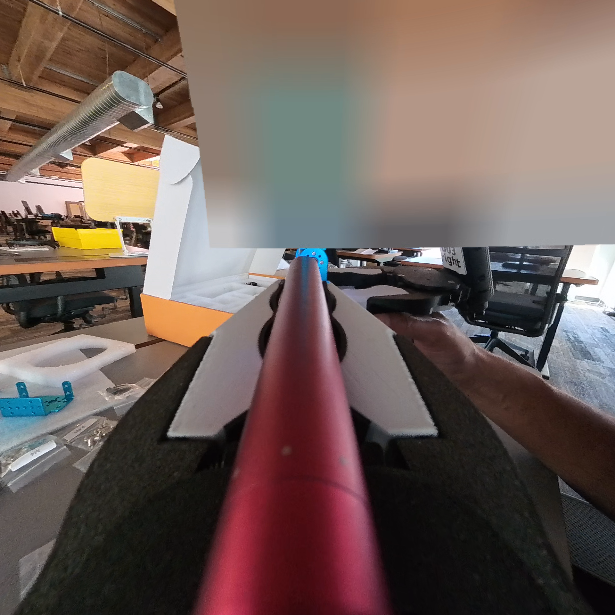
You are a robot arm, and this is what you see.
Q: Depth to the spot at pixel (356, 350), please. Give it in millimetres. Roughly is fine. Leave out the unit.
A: 87
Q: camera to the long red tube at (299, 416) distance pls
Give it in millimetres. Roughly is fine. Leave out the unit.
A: 55
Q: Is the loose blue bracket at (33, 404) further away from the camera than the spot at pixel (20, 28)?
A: No.
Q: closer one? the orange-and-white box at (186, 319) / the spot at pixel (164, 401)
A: spot at pixel (164, 401)
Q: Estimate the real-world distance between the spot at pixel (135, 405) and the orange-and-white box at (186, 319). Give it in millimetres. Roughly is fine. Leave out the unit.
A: 429
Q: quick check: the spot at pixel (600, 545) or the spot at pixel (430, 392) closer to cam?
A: spot at pixel (430, 392)
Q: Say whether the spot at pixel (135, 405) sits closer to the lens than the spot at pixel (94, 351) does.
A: Yes.
